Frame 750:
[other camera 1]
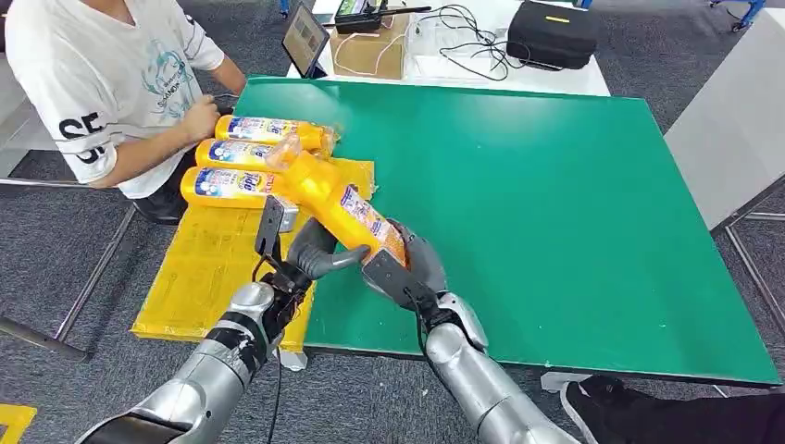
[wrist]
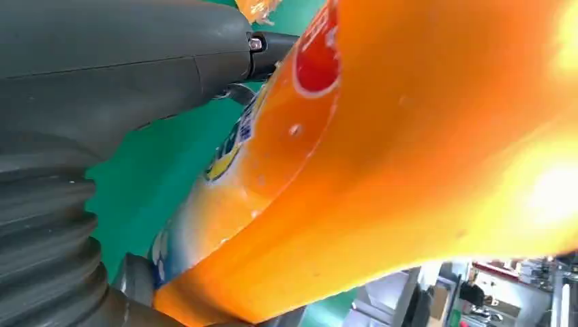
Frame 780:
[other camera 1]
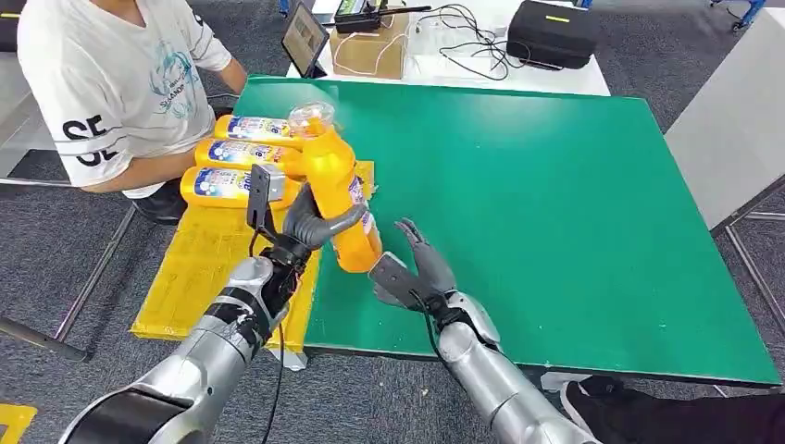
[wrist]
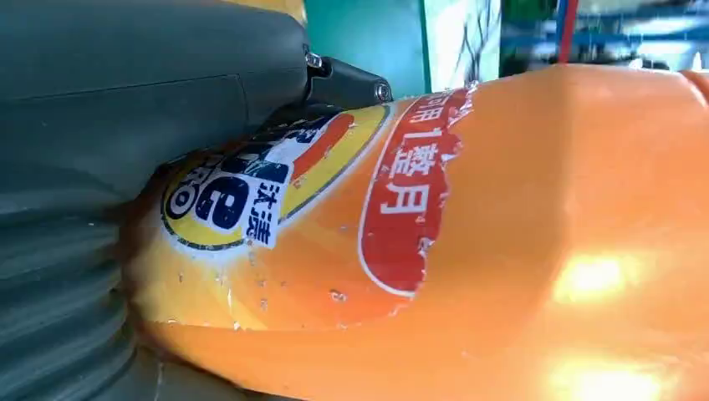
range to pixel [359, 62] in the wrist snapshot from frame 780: 502 mm
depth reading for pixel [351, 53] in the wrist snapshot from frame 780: 484 mm
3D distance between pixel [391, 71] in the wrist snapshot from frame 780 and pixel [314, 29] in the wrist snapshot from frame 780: 186 mm
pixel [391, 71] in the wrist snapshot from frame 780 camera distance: 574 mm
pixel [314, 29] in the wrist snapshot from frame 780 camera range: 420 mm
